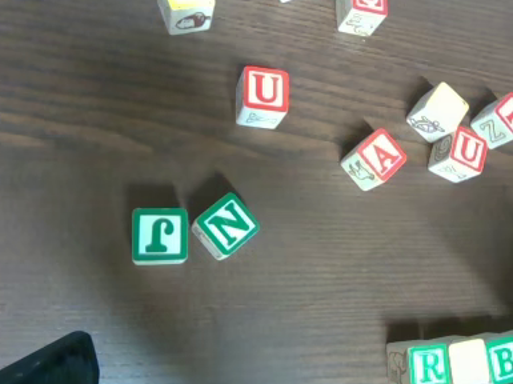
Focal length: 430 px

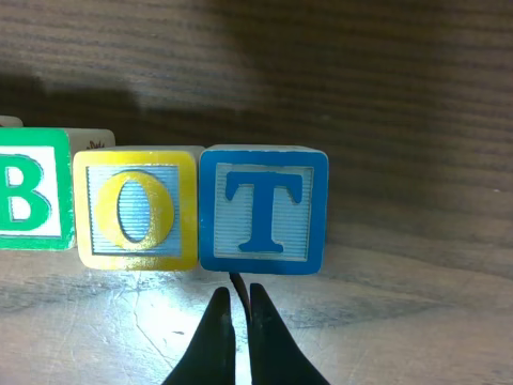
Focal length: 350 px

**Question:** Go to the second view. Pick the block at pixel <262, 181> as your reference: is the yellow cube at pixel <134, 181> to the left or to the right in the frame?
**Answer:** left

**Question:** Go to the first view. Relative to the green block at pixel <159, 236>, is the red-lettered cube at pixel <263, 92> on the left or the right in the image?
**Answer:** right

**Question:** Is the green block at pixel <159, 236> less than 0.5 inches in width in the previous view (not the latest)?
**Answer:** no

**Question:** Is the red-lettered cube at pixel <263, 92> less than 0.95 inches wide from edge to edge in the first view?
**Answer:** no

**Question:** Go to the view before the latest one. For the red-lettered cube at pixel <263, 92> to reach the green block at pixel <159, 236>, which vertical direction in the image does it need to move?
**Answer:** down

